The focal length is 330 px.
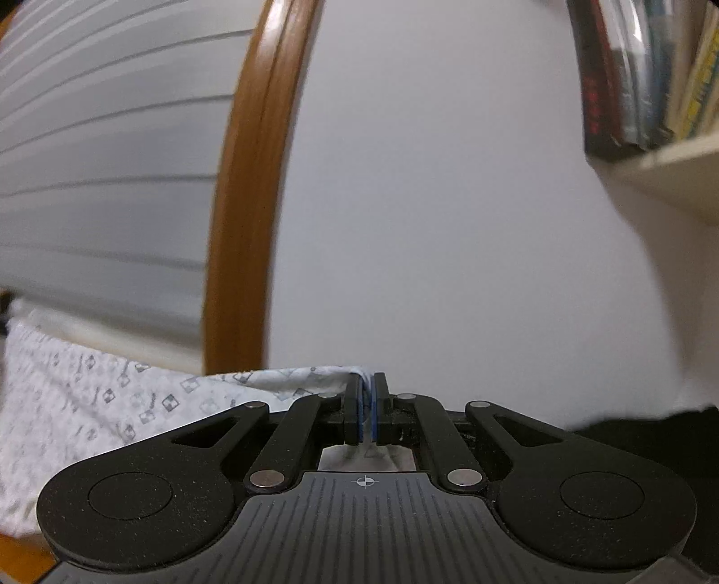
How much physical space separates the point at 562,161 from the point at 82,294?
702 mm

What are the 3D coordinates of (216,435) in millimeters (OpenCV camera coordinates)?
(-39, 35, 77)

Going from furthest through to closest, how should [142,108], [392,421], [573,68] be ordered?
[142,108]
[573,68]
[392,421]

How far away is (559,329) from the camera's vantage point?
0.311m

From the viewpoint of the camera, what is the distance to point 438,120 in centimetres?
29.2

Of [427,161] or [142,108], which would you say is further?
[142,108]

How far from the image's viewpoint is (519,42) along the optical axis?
27.2cm

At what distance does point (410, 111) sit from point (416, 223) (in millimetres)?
115

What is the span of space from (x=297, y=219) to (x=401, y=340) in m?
0.153

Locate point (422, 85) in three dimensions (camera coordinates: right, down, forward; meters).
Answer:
(0.056, -0.221, 0.287)

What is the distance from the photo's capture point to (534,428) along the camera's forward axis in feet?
0.252

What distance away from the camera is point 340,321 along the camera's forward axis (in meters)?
0.321

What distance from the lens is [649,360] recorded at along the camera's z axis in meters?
0.307

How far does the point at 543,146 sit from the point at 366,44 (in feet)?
0.711

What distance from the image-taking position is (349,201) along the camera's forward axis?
306 mm

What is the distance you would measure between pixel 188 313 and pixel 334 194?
0.257m

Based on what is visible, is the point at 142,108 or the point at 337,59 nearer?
the point at 337,59

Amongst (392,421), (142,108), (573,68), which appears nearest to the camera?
(392,421)

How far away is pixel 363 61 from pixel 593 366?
1.362ft

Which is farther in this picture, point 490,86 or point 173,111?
point 173,111

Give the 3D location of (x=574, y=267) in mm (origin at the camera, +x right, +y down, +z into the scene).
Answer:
(216, -38, 302)

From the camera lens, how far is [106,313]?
0.414 m

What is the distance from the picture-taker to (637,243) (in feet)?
0.958
